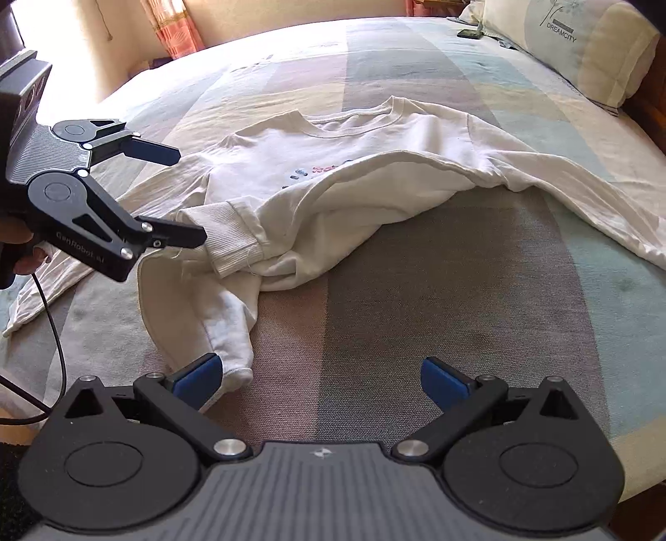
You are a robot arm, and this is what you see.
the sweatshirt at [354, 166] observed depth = 23.4 cm
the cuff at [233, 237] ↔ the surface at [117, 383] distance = 18.6 cm
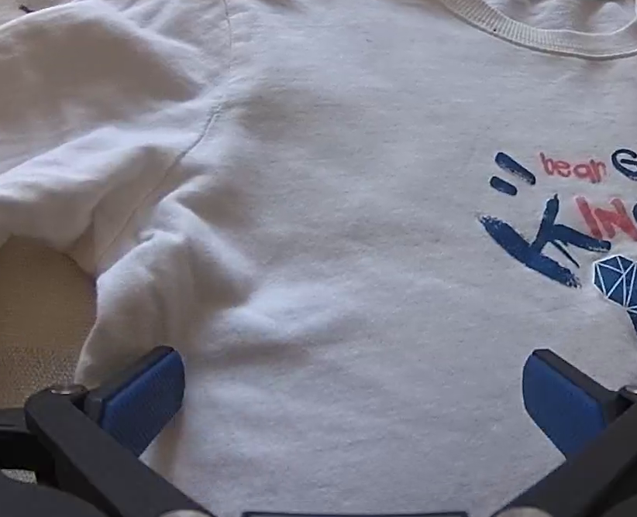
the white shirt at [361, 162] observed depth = 20.3 cm
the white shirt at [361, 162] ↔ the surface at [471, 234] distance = 4.6 cm
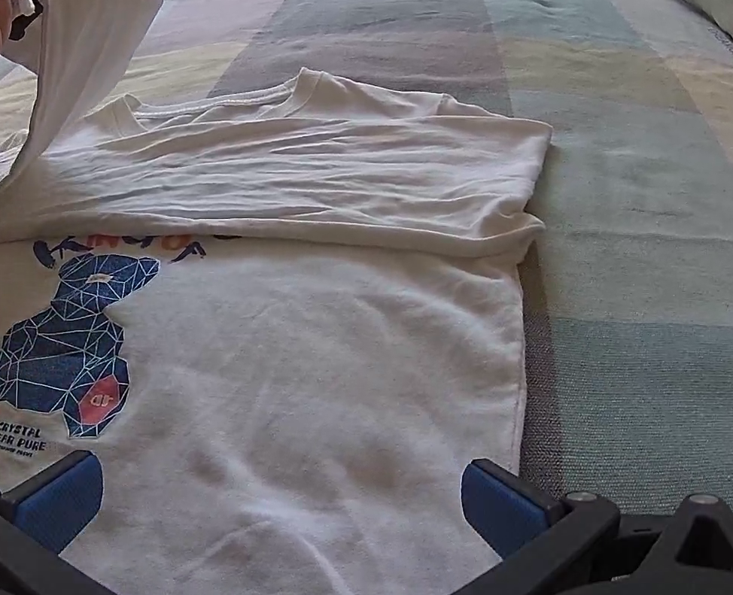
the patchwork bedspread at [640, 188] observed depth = 32.0 cm
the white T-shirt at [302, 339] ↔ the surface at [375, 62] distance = 30.8 cm
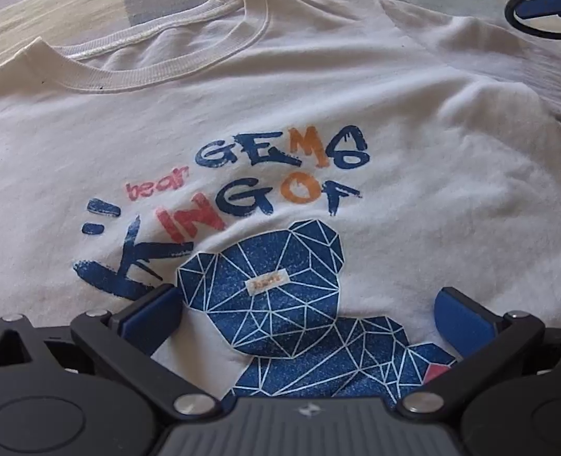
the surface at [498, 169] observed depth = 19.1 cm
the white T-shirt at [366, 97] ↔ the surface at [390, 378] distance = 15.4 cm
